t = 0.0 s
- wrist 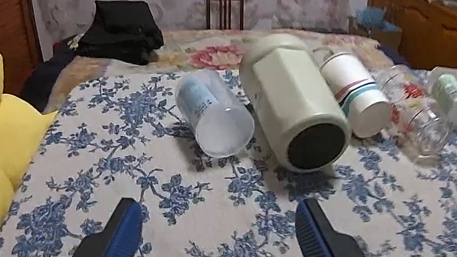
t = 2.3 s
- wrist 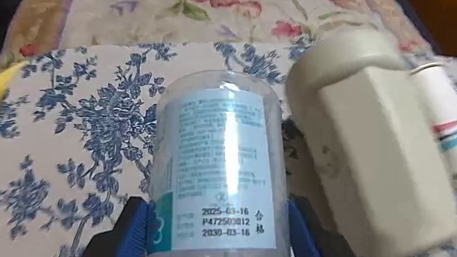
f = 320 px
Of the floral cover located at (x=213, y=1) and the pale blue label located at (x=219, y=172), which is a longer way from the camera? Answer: the floral cover
